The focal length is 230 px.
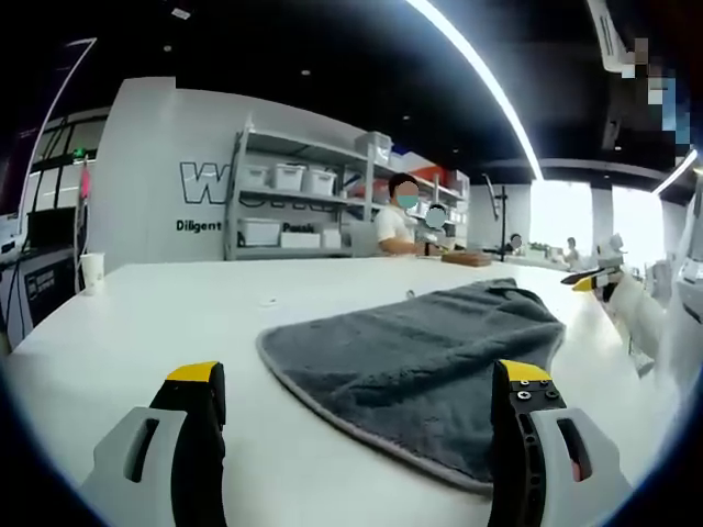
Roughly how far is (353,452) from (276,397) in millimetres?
79

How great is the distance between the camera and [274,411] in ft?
0.464

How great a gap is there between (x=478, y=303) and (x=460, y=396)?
0.338 metres

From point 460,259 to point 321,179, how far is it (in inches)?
63.82

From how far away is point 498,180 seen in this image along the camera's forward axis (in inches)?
210.94

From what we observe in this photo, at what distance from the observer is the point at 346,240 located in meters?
2.964

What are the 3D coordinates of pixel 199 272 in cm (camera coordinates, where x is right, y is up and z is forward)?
(-49.3, -3.1, 61.6)

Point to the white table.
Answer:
(133, 329)

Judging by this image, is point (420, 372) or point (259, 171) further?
point (259, 171)

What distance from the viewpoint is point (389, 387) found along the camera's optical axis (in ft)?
0.546

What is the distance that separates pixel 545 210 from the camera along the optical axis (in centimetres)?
452.5

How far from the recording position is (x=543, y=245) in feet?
9.677

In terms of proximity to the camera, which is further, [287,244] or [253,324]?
[287,244]

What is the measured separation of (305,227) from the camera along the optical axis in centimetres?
294.7

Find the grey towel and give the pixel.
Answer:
(428, 351)

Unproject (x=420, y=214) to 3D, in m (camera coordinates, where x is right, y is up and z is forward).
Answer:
(1.014, 0.760, 3.511)

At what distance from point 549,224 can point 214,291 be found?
6.783m

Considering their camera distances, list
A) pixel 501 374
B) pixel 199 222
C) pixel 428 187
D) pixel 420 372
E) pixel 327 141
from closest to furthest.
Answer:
pixel 501 374 < pixel 420 372 < pixel 199 222 < pixel 327 141 < pixel 428 187

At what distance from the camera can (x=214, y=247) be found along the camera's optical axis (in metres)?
2.223
